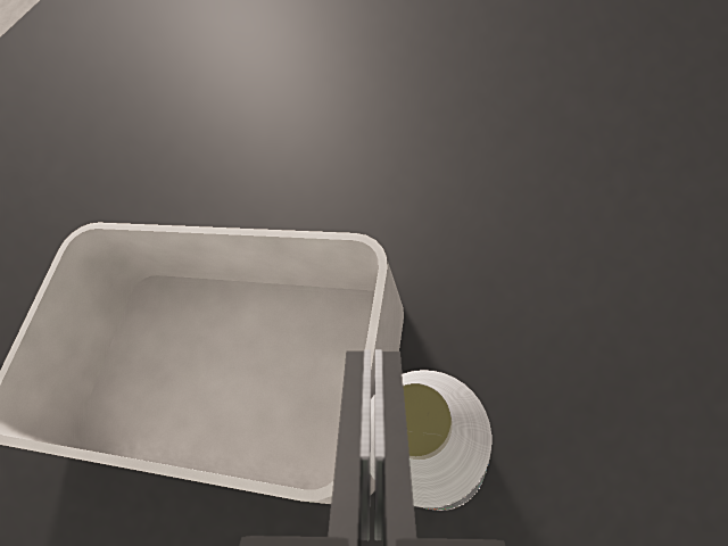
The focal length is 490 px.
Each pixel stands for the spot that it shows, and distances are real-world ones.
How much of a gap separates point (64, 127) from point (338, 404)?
0.478 m

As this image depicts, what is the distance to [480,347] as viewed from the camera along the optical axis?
1.184 feet

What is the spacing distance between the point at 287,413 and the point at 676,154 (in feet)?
1.231

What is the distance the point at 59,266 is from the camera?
367mm

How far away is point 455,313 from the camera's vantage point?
1.235 feet

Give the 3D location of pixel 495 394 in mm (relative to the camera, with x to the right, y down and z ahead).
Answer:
(93, 86, 344)

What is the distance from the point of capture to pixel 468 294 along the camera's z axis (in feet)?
1.252

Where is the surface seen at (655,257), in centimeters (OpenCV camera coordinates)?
(21.9, -1.2, 36.5)

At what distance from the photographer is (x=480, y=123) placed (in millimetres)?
454

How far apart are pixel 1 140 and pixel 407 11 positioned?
504mm

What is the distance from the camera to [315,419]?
358 mm

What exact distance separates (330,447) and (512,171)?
27.3cm

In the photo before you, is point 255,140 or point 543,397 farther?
point 255,140

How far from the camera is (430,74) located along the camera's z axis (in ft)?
1.623

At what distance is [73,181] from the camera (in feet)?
1.734

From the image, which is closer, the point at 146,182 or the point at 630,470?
the point at 630,470

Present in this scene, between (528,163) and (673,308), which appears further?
(528,163)
